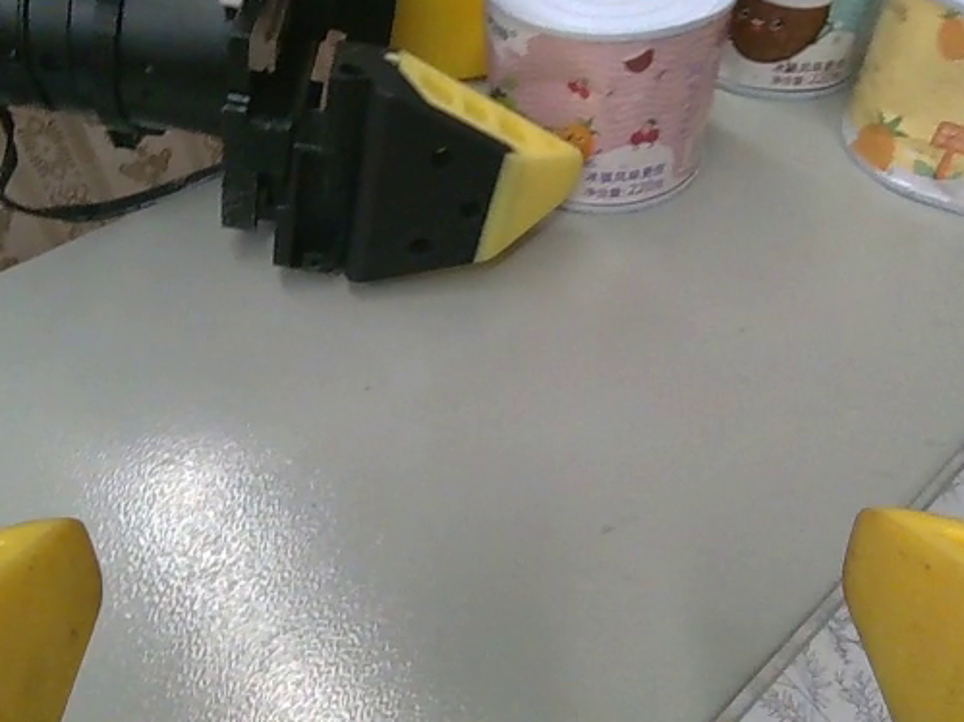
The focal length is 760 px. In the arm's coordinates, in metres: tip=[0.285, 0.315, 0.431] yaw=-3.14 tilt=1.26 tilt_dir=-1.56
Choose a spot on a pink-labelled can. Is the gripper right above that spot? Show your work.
Pink-labelled can: at (609, 8)
Going straight down, the gripper lands at: (480, 718)
Offset right in the image ≈ 0.040 m
Offset up in the image ≈ 0.156 m
Image right, in the arm's axes = (cos(yaw), sin(yaw)) = (cos(-3.14), sin(-3.14)) = (-1.000, -0.002)
Image up, in the arm's axes = (-sin(yaw), cos(yaw)) = (0.002, -1.000)
Move = offset right × image right + offset up × image up = 0.040 × (-1.000, -0.002) + 0.156 × (0.002, -1.000) = (-0.040, -0.156) m
Goal = tip + move = (0.285, 0.315) + (-0.040, -0.156) = (0.245, 0.159) m
Length of the move = √((-0.040)² + (-0.156)²) = 0.161 m
Lined up (within 0.02 m)? 0.161 ≥ 0.02, so no
